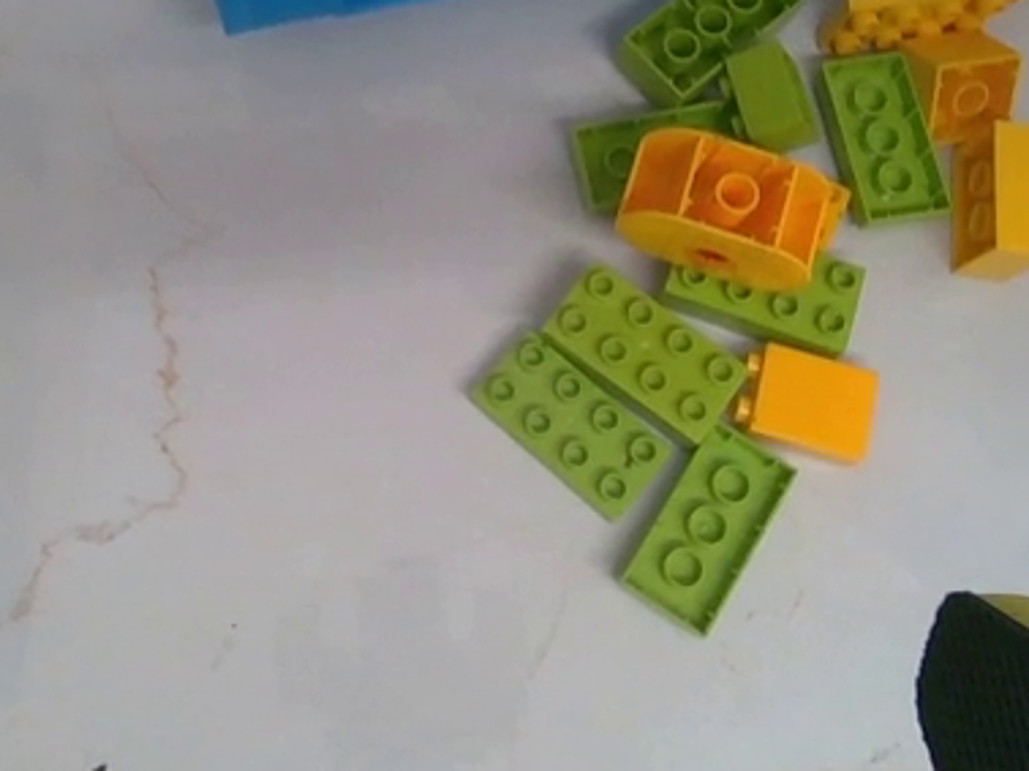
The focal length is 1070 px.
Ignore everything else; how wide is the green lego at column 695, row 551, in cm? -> 3.1
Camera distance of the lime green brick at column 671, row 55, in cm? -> 39.0
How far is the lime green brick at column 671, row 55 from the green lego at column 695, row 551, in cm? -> 17.4
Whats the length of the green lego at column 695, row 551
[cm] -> 6.3
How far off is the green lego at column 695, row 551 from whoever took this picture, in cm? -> 34.6
